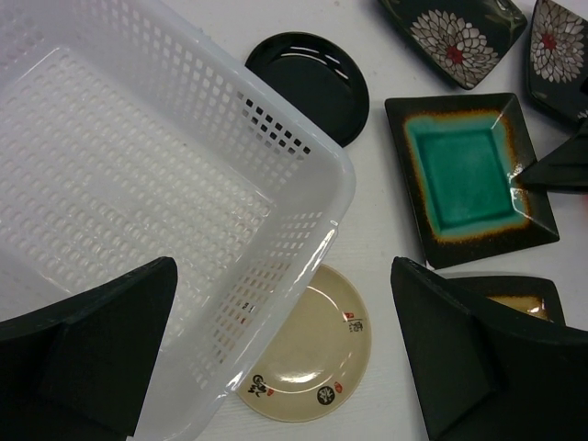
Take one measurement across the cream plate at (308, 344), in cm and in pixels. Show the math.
Actual size ≈ 14.3 cm
Edge pixels: (275, 420), (359, 295)
Size in the image = √((359 − 275)² + (420 − 295)²) = 151 px
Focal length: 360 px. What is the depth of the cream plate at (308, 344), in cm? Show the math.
Distance = focal length × actual size ÷ size in the image = 360 × 14.3 ÷ 151 = 34.1 cm
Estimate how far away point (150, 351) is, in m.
0.12
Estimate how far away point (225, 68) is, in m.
0.28
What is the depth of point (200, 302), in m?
0.34
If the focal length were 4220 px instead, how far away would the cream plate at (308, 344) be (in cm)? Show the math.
Distance = focal length × actual size ÷ size in the image = 4220 × 14.3 ÷ 151 = 399.6 cm
